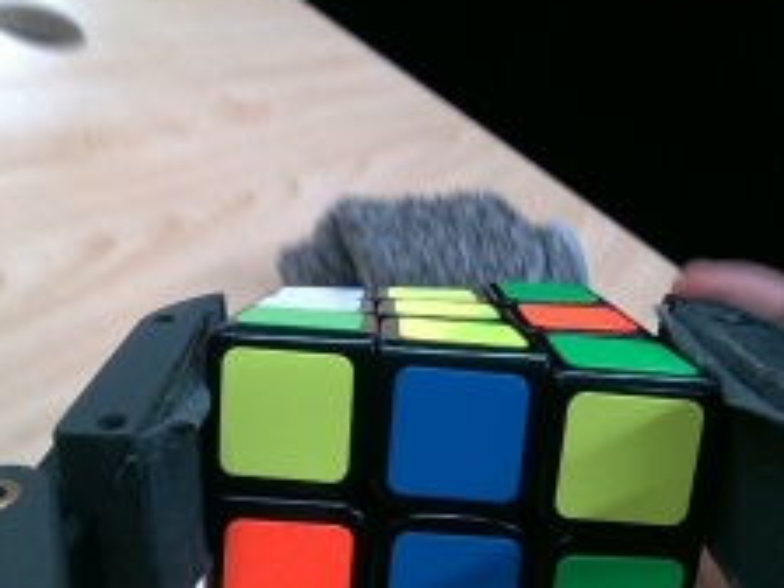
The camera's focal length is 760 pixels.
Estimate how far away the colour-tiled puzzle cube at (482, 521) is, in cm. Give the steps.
True span ≈ 5.4 cm
Opposite edges: (208, 521), (698, 521)
Span in pixels = 698 − 208 = 490 px
Depth = focal length × true span / span in pixels = 760 × 5.4 / 490 = 8.4 cm
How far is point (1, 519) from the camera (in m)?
0.065
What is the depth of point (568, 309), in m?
0.103
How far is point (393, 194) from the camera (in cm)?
42.3
